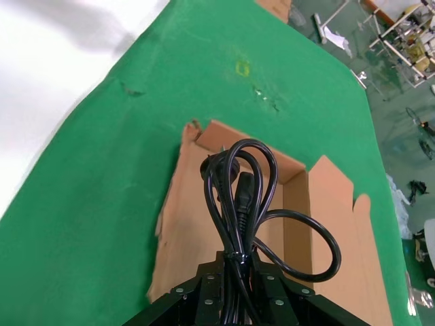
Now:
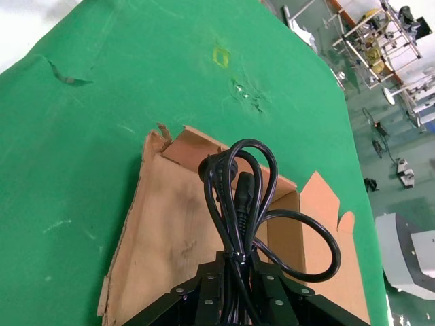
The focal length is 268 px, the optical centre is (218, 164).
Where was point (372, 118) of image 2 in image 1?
[418, 118]
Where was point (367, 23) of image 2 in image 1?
[407, 20]
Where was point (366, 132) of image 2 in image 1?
[413, 134]
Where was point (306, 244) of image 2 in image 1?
[312, 211]
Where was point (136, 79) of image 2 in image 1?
[176, 90]
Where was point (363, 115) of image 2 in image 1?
[408, 115]
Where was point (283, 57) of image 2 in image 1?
[300, 63]
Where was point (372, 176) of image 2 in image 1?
[420, 179]
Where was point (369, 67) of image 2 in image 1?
[412, 65]
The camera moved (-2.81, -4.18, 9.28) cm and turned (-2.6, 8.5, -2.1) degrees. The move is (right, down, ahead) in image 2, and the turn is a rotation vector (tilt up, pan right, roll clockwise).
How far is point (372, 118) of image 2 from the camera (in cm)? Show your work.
Match in image 1: (418, 118)
Lens distortion: small
With the camera's turn undone = (418, 118) rotated by (2.6, -8.5, 2.1) degrees = (365, 116)
Disparity in x = 365 - 372 = -7 px, too small to triangulate
Depth by eye: about 363.2 cm
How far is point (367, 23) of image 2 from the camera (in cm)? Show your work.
Match in image 1: (407, 20)
Lens distortion: small
With the camera's turn undone = (407, 20) rotated by (2.6, -8.5, 2.1) degrees = (361, 23)
Disparity in x = 361 - 367 = -6 px, too small to triangulate
Depth by eye: about 399.2 cm
